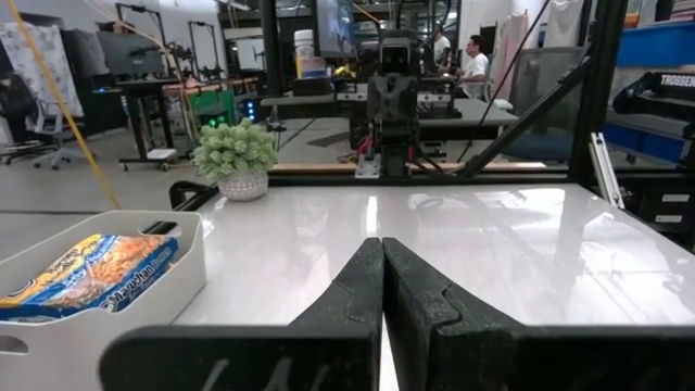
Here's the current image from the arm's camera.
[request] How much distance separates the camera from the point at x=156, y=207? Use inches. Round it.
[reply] 114 inches.
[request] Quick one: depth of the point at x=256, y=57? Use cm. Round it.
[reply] 502 centimetres.
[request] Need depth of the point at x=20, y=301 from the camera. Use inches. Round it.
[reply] 12 inches.
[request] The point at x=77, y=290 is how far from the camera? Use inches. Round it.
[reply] 12 inches.
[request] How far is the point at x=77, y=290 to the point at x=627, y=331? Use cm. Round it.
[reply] 38 centimetres.
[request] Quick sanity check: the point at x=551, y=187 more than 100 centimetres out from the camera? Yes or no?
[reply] No.
